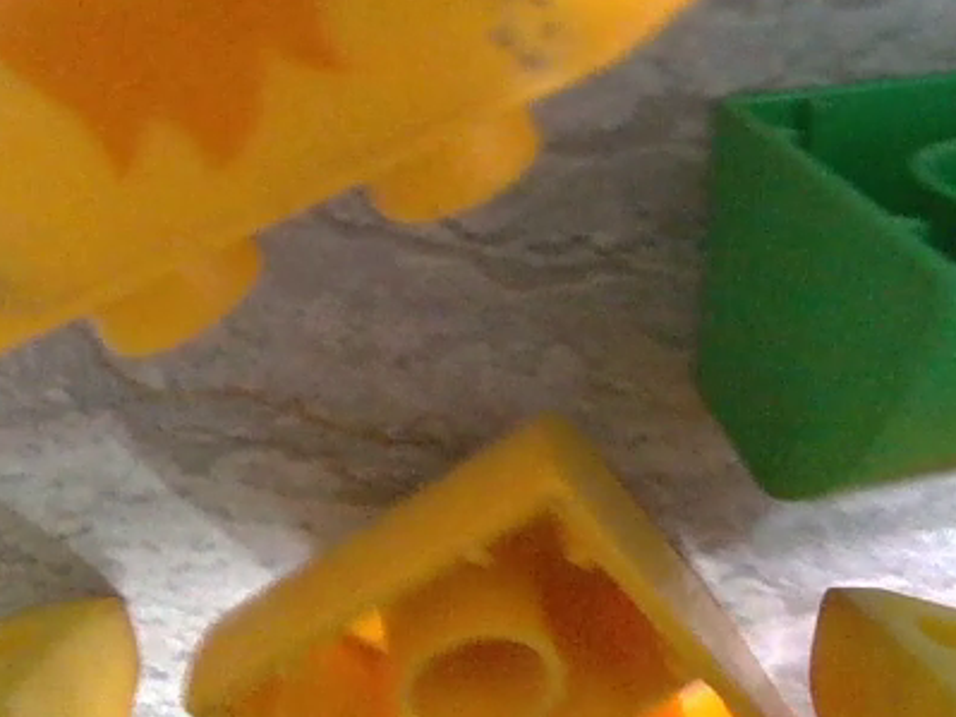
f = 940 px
If a caption for this image read 'the green brick near (926, 269) is on the right, the big yellow toy near (156, 3) is on the left', would the caption contain an error?
A: no
B: yes
Answer: A
Should a person facing the camera turn right to look at the big yellow toy near (156, 3)?
A: yes
B: no
Answer: A
